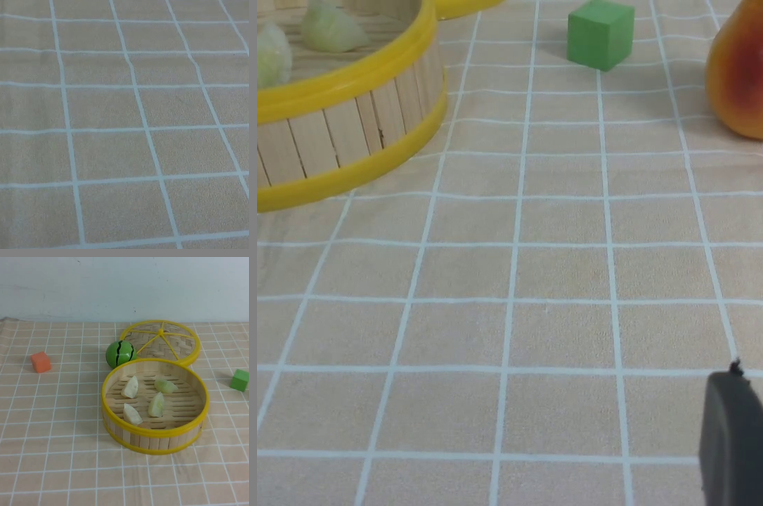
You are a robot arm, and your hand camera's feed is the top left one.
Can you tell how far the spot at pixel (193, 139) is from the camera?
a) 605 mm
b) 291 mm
b)

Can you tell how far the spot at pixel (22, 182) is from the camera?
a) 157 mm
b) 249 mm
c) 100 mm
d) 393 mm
b)

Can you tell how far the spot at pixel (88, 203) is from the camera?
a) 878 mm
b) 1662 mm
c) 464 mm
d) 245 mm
d)

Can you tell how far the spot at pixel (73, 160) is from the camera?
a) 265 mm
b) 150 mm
a)

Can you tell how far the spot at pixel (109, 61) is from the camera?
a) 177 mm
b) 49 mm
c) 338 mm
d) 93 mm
c)

